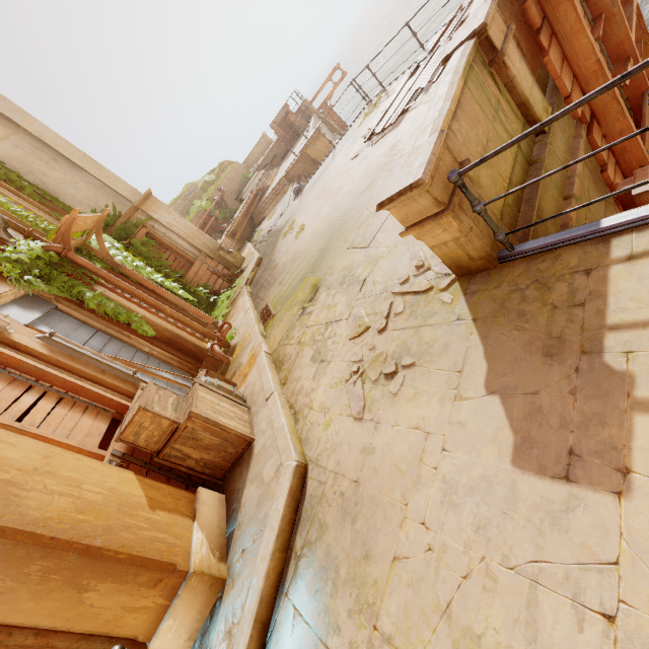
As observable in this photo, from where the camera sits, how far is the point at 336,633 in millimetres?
2334

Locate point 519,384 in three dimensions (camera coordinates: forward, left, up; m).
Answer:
(2.28, -1.37, -0.42)

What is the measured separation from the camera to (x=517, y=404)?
7.29 feet

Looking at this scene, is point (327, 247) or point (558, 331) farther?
point (327, 247)

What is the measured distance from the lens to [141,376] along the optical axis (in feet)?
21.0

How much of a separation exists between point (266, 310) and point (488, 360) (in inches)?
243

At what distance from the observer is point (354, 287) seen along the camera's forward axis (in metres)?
5.07

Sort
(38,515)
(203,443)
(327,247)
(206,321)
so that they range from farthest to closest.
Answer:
1. (206,321)
2. (327,247)
3. (203,443)
4. (38,515)

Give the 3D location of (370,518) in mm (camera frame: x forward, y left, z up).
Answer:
(2625, -373, -1571)

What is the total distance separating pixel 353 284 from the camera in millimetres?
5152

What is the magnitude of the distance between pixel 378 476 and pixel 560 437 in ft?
4.65

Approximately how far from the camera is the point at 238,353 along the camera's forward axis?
293 inches

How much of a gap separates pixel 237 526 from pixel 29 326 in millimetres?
4538

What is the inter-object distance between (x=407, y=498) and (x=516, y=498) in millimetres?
801

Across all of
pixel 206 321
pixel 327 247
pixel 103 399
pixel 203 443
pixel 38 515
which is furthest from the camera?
pixel 206 321

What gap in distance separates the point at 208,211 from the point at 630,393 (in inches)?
840

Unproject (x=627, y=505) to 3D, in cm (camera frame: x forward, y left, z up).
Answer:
(157, -146, -88)

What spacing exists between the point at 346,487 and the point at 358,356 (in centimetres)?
149

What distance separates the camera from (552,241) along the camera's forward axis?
2.65 m

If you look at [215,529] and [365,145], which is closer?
[215,529]

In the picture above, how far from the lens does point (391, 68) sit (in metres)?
58.7

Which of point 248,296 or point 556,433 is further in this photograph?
point 248,296

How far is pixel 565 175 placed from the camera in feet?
13.9
